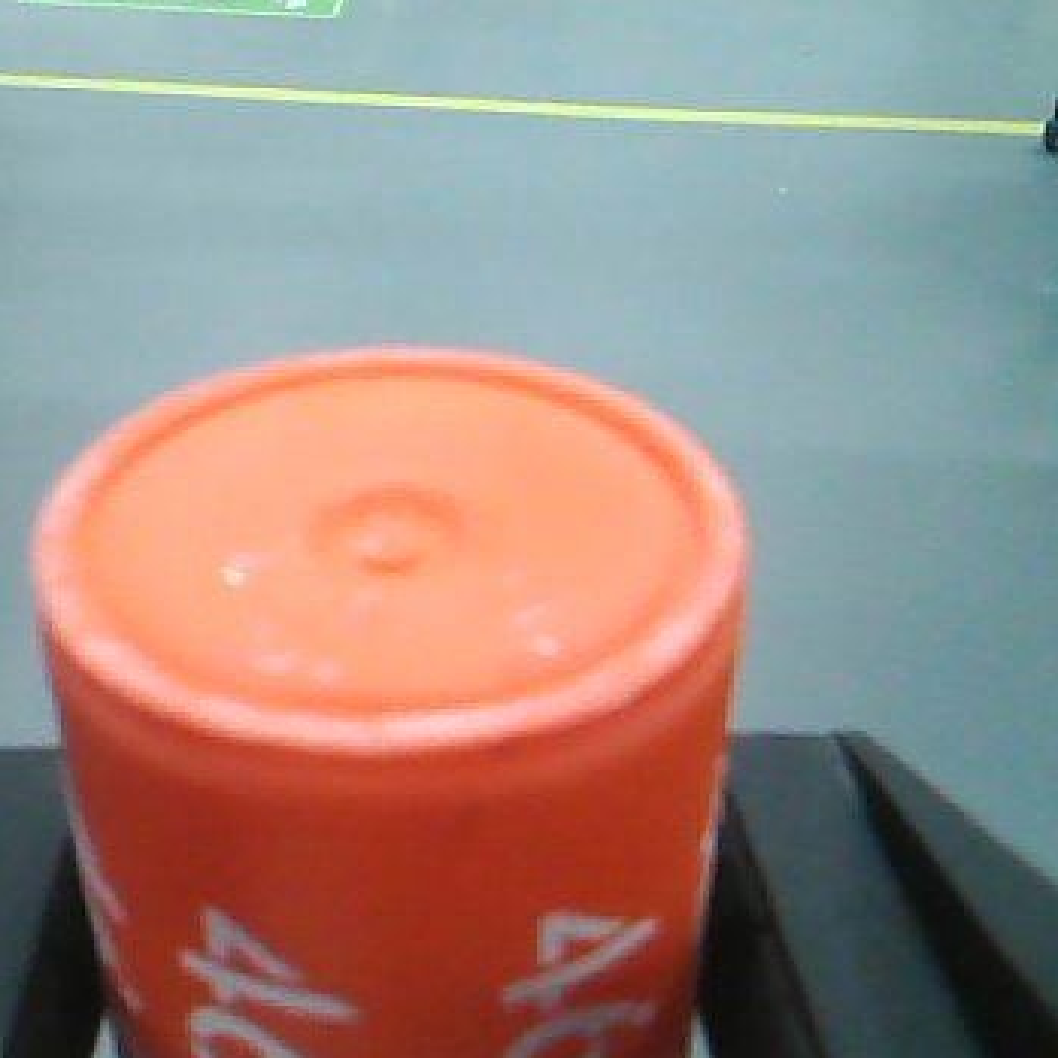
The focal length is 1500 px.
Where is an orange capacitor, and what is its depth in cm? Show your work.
Location: (392, 613)
Edge pixels: (71, 777), (719, 777)
Size in the image = 719 - 71 = 648 px
Actual size ≈ 3.6 cm
Distance from the camera = focal length · actual size / size in the image = 1500 · 3.6 / 648 = 8.3 cm
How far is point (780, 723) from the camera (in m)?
1.579
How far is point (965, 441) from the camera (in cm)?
202.2
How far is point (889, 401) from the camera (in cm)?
209.8
